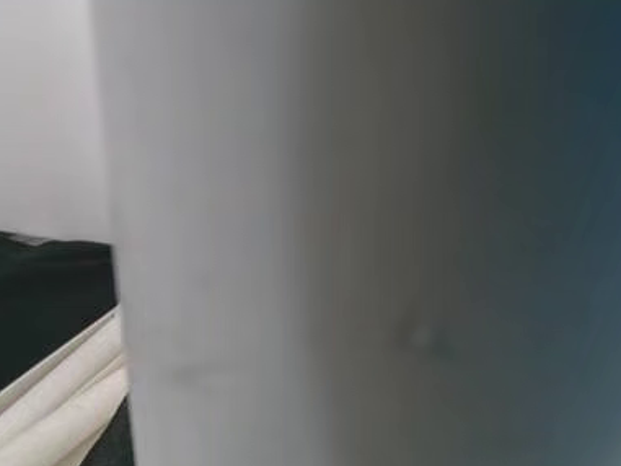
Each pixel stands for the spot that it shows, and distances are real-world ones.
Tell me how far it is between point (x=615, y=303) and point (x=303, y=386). 2.5 cm
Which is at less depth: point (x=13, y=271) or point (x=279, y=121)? point (x=279, y=121)
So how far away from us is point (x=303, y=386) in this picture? 4.8 cm
